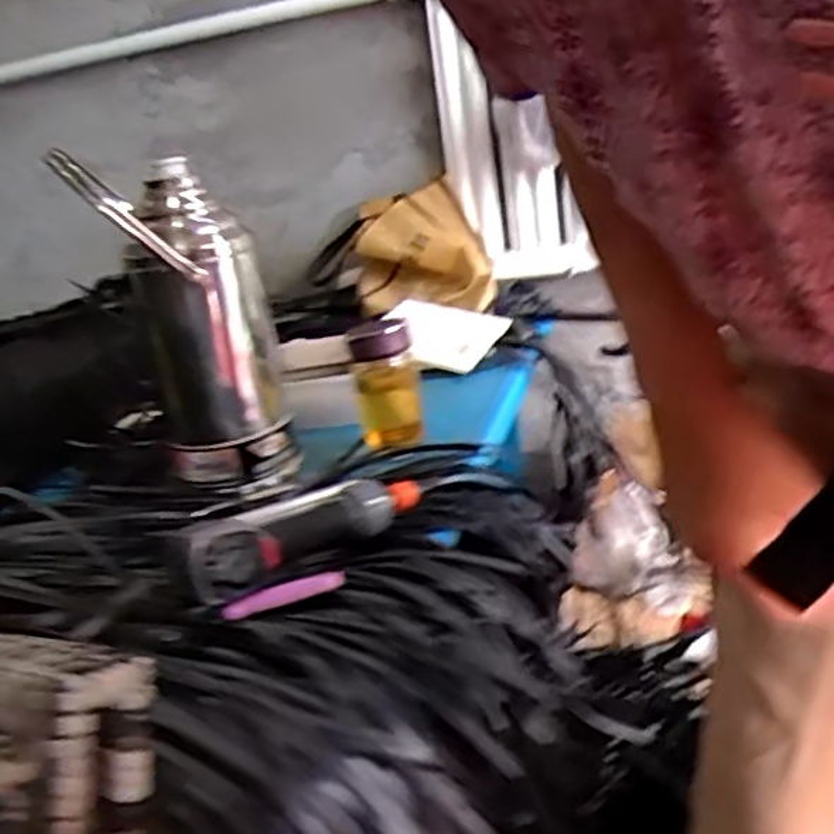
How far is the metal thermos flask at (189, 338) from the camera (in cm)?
91.4
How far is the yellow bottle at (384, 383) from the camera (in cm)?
97.1
